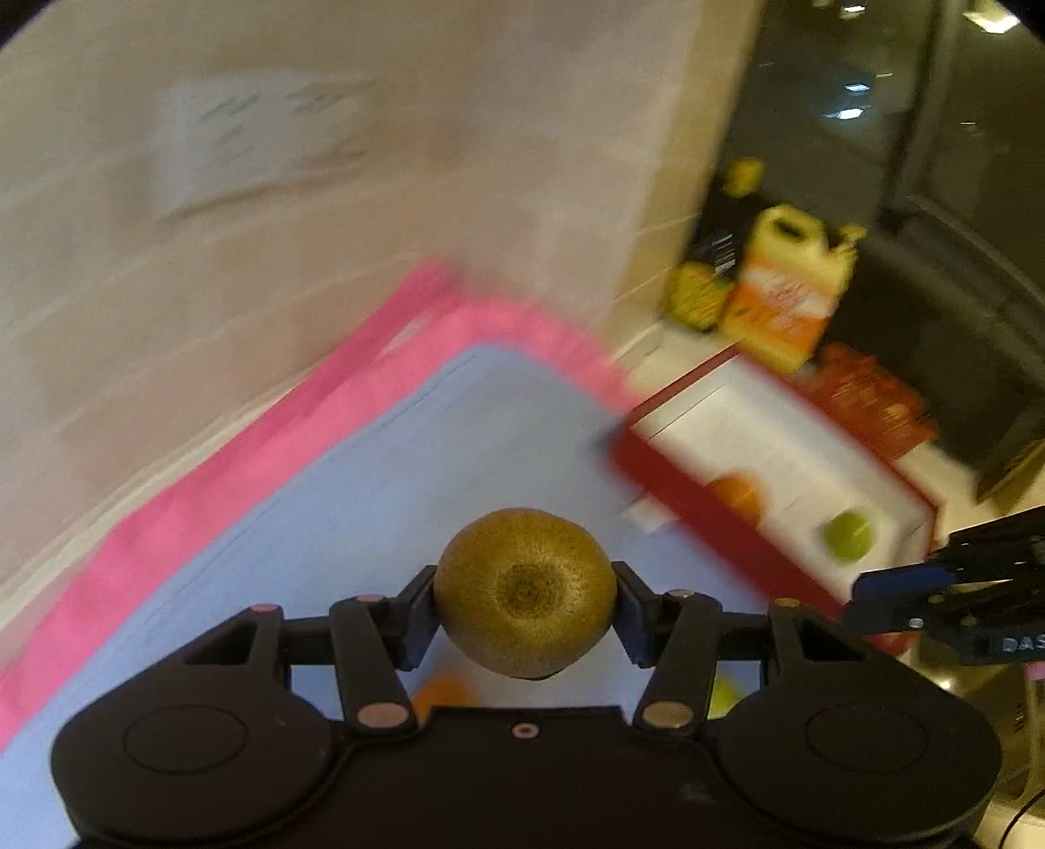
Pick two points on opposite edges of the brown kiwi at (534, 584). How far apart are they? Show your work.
Real size ~ 4.5 cm
Opposite edges: (451, 640), (598, 543)
Size in the image = sqrt((598 - 451)**2 + (640 - 543)**2) = 176 px
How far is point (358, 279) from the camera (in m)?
0.41
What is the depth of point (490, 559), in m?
0.12
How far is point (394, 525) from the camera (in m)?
0.34
